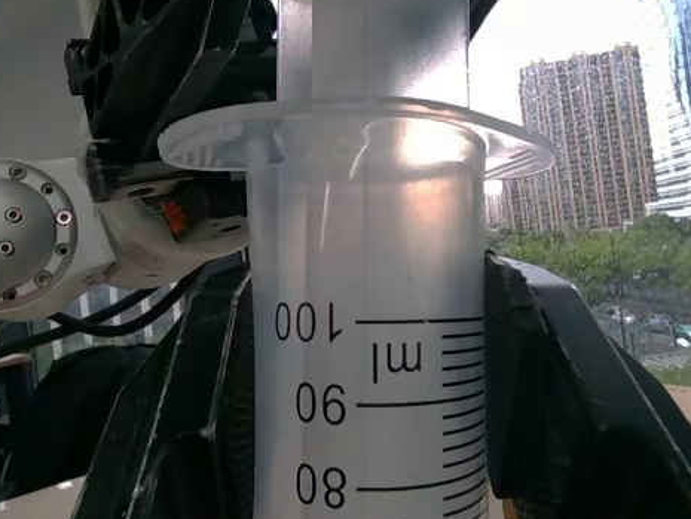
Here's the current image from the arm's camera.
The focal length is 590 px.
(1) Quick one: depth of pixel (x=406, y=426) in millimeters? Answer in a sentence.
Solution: That's 77 millimetres.
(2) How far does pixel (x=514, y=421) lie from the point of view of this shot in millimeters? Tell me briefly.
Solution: Maybe 78 millimetres.
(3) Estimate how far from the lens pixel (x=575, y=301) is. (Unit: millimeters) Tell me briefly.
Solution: Depth: 76 millimetres.
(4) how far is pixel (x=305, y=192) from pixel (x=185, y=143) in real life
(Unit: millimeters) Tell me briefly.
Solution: Just about 20 millimetres.
